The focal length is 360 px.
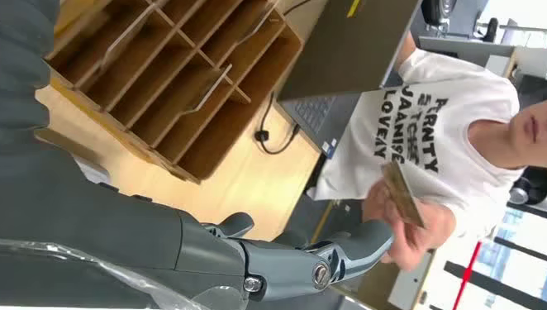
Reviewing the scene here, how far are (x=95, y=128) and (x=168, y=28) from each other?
0.15 m

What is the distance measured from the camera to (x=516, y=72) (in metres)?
2.88

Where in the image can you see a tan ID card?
(403, 194)

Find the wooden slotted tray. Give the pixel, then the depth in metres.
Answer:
(175, 69), 0.331 metres

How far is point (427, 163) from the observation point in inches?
33.17

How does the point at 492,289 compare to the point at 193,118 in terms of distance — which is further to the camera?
the point at 492,289

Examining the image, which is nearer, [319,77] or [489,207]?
[319,77]

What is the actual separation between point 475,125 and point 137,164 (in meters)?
0.73

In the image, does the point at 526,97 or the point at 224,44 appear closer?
the point at 224,44

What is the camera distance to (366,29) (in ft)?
1.55

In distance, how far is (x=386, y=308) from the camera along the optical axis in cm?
242.6

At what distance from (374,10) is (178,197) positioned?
37.6cm

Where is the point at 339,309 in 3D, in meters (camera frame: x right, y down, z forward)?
(0.625, 1.464, 3.376)

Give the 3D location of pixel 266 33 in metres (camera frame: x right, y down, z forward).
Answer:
(-0.007, -0.131, 0.380)

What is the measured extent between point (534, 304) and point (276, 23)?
4914mm

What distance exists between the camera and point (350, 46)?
1.595ft

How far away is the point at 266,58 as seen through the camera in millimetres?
398

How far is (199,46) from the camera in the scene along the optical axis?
13.37 inches

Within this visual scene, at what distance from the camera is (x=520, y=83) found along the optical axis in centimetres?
288.1
